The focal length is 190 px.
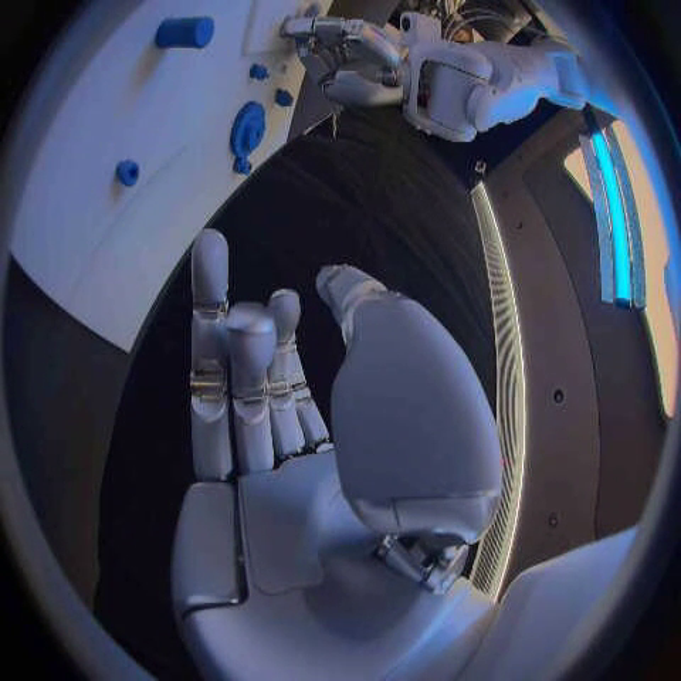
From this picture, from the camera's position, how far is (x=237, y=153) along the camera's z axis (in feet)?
0.579

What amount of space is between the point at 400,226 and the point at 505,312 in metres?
1.479

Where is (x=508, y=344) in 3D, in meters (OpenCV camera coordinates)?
(1.791, 0.032, 1.503)

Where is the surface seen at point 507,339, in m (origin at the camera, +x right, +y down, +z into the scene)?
(1.790, -0.003, 1.523)

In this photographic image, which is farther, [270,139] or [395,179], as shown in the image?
[395,179]

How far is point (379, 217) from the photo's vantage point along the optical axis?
46.80 inches

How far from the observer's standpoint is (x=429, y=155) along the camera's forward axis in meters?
2.011

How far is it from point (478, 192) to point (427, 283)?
238.6cm

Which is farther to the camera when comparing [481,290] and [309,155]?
[481,290]

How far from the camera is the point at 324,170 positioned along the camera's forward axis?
106.3cm

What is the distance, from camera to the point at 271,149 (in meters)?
0.274

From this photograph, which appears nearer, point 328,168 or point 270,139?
point 270,139

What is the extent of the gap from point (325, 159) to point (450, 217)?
1.484 metres

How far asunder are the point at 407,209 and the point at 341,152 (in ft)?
2.125

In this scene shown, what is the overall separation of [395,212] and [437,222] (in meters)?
0.622

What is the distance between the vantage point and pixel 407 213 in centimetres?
136.6

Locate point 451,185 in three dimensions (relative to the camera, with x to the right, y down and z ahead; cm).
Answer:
(163.6, -174.6, 206.6)

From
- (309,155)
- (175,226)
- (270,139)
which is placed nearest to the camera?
(175,226)

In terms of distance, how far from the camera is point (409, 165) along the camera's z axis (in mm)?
1642

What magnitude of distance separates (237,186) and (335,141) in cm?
147.0

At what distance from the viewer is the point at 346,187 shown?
1114 mm

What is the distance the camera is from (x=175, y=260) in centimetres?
17.2

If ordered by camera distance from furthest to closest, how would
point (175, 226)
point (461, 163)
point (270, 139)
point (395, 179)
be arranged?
point (461, 163) > point (395, 179) > point (270, 139) > point (175, 226)
